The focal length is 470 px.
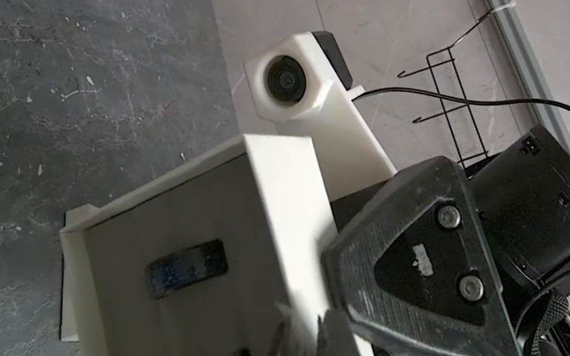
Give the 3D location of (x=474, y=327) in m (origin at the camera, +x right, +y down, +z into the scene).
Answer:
(0.057, 0.040, 0.148)

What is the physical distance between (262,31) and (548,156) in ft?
2.343

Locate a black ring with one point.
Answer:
(186,269)

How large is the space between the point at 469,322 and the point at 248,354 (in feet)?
0.256

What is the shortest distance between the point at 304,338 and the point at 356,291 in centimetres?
1.9

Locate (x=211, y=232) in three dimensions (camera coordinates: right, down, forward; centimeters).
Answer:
(-1.6, 1.0, 11.2)

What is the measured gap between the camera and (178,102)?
566 mm

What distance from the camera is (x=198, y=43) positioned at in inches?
27.30

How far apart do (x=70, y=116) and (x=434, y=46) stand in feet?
2.070

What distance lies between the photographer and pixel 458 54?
781 millimetres

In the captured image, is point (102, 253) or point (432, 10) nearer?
point (102, 253)

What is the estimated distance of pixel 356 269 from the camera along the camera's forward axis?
118 millimetres

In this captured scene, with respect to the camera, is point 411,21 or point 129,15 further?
point 411,21

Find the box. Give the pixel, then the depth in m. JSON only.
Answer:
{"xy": [195, 334], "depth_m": 0.115}

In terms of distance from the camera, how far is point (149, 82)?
507 mm

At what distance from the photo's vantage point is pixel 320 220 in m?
0.119

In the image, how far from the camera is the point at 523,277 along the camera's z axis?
0.231 m

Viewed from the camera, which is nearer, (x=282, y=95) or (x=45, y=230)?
(x=282, y=95)

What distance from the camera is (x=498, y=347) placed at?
14.9 centimetres
